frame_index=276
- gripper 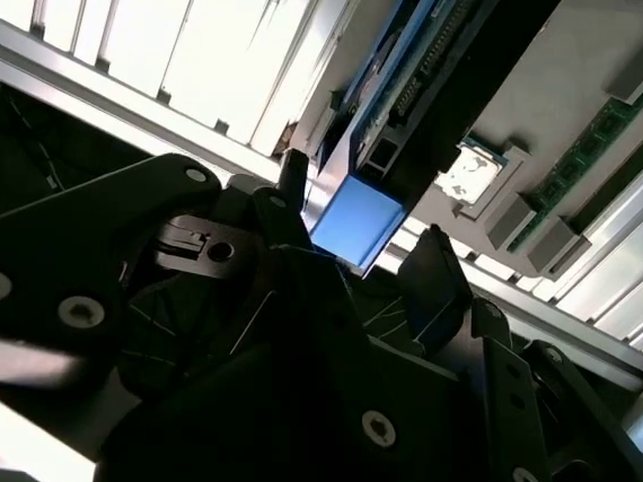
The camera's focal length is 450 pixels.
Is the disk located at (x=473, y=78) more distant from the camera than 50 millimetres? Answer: yes
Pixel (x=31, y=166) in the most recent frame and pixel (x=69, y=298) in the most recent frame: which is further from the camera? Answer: pixel (x=31, y=166) in the most recent frame
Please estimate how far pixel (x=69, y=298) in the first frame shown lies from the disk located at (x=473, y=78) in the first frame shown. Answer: 109 millimetres
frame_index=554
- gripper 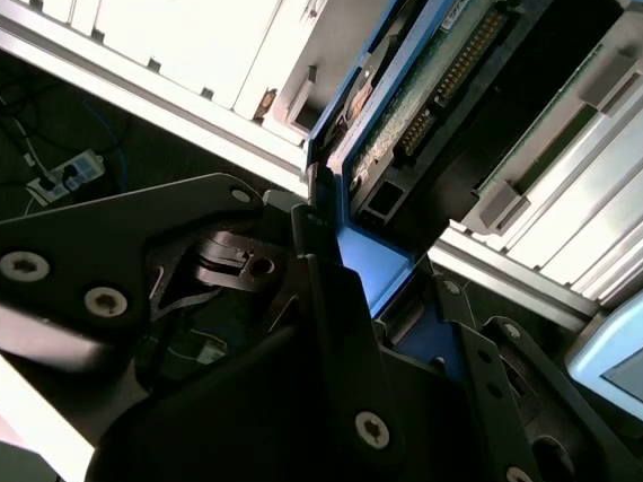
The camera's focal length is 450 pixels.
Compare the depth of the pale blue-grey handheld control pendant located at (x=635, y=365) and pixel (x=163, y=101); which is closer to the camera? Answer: pixel (x=163, y=101)
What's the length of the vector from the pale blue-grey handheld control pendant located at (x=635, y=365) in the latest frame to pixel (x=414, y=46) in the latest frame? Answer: 433 millimetres
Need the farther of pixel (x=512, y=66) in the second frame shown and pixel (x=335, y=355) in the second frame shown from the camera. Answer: pixel (x=512, y=66) in the second frame shown
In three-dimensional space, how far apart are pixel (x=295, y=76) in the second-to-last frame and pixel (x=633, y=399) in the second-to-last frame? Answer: 394 millimetres
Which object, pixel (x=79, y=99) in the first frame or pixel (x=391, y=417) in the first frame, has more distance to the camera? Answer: pixel (x=79, y=99) in the first frame
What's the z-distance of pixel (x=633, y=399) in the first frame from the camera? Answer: 386 millimetres
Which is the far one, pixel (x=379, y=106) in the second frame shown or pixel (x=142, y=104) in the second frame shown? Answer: pixel (x=142, y=104) in the second frame shown
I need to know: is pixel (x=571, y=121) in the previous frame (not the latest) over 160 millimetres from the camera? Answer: yes
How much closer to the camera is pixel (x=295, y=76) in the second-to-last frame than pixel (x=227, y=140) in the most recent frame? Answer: 68 millimetres
